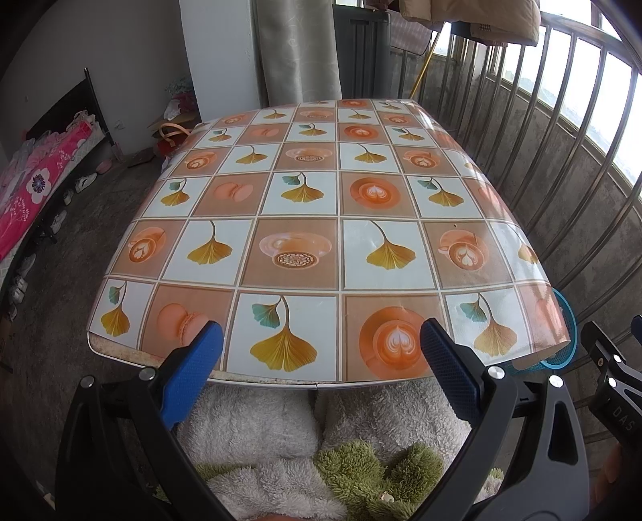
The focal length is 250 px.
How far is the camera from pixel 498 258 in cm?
22.1

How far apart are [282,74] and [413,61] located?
1.059 m

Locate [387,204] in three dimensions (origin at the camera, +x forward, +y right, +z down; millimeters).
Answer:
(281, 79, -61)

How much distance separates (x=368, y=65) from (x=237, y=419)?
3.853 feet

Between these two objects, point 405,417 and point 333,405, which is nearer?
point 405,417

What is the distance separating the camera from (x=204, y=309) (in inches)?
7.81

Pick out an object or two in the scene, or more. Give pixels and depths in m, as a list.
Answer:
- curtain [296, 52]: 0.698 m
- table [305, 209]: 0.279 m

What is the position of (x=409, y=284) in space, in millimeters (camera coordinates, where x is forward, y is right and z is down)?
(213, 80, 26)

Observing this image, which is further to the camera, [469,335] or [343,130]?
[343,130]

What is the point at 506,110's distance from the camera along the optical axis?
82.9cm

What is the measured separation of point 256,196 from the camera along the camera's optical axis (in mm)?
297

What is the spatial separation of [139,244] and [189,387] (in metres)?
0.260

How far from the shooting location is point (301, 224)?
263 millimetres

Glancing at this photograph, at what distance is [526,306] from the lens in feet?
0.594

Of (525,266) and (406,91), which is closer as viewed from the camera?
(525,266)

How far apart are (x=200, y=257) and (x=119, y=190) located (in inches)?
70.31

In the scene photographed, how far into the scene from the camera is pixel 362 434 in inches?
7.79

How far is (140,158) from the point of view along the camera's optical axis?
1.578m
